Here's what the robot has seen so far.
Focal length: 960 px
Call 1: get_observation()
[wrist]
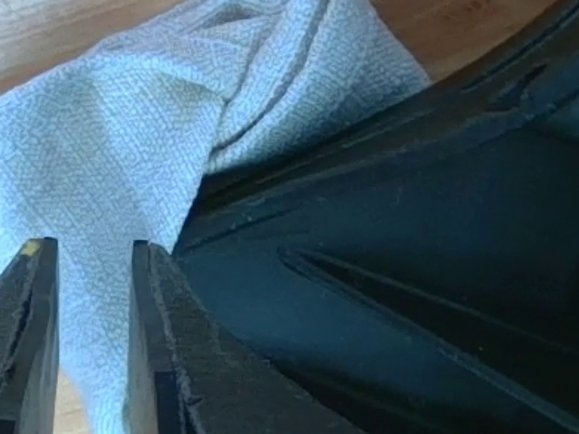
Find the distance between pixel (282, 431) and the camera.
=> ~82 millimeters.
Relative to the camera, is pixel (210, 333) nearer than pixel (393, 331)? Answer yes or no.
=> Yes.
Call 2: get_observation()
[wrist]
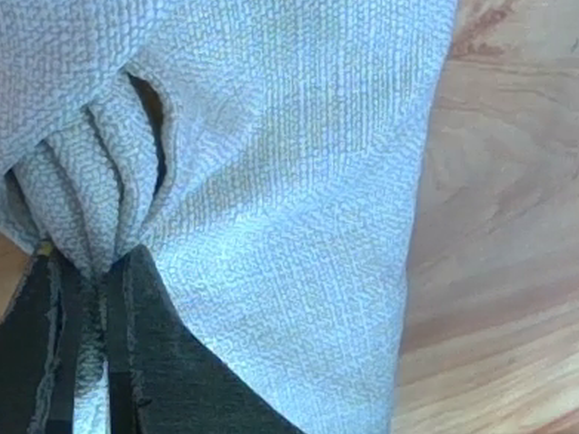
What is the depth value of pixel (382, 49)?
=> ~154 millimeters.
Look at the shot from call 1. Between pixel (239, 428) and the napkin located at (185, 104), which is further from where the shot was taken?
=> The napkin located at (185, 104).
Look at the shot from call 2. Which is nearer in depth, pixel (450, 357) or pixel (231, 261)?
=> Pixel (231, 261).
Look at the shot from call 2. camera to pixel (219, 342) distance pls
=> ~163 millimeters.
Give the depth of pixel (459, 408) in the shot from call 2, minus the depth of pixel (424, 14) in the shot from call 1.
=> 101 millimeters.
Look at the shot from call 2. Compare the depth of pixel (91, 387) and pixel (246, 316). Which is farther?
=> Pixel (246, 316).
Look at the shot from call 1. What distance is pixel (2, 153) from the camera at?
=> ~156 millimeters.
